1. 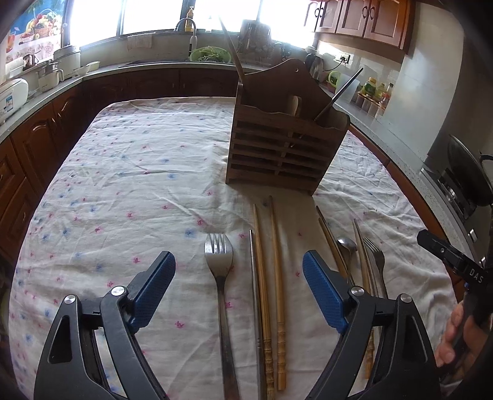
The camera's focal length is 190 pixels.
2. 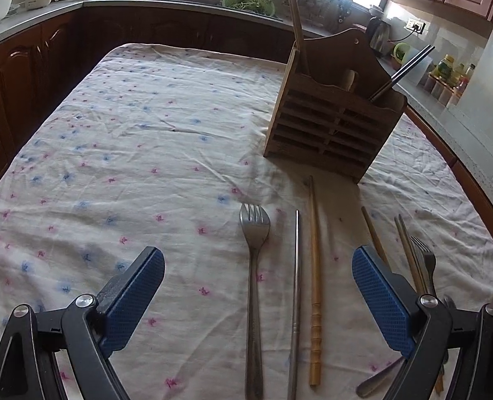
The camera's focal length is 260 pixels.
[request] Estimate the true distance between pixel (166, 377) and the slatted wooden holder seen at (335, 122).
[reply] 29.9 cm
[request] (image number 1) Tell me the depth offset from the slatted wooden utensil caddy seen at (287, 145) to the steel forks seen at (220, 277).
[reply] -5.5 cm
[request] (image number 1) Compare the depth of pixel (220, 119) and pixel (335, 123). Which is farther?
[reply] pixel (220, 119)
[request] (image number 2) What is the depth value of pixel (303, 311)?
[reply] 19.5 cm
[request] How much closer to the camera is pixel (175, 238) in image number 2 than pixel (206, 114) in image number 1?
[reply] 21.5 cm
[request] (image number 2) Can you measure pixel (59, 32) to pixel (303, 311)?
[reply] 137.9 cm
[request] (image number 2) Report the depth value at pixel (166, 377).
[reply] 13.7 cm
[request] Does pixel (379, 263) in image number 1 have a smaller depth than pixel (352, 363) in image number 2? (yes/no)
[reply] no
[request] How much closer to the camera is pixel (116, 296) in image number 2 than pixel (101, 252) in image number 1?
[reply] 8.8 cm
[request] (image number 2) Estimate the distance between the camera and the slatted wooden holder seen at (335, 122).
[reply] 27.8 cm
